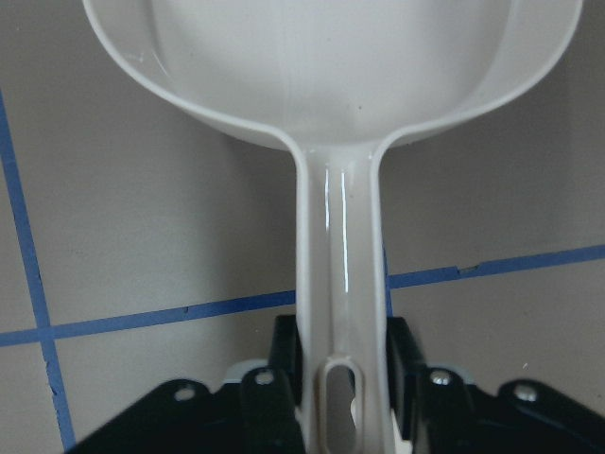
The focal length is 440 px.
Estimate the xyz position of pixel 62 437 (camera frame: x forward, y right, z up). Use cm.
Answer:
(29.9, -16.8, -14.5)

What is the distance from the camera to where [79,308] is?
293mm

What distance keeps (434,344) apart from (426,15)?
20.9 cm

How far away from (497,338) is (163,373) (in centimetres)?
23.3

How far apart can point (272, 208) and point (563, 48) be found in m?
0.18

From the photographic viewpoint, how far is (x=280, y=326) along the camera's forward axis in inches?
5.49

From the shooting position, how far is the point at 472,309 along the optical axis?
0.30 m

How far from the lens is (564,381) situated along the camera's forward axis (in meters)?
0.31

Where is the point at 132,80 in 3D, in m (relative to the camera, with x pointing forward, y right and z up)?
(0.284, -0.113, 0.094)

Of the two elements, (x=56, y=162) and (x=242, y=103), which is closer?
(x=242, y=103)

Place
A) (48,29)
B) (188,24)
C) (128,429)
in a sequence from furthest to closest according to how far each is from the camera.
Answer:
1. (48,29)
2. (188,24)
3. (128,429)

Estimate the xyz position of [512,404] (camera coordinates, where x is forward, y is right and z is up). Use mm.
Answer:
(100, 47, -41)

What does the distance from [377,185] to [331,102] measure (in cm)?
8.7

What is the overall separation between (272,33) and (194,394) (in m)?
0.18

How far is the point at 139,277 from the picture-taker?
0.29m

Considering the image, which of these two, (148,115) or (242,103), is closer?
(242,103)

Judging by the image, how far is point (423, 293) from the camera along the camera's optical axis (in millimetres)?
302

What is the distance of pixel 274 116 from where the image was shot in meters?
0.22

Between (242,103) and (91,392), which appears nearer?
(242,103)

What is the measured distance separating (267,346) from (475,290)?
0.488 feet

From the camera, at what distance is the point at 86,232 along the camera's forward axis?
0.950 feet

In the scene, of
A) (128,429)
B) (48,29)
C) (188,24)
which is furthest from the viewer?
(48,29)

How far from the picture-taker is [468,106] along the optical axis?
199mm
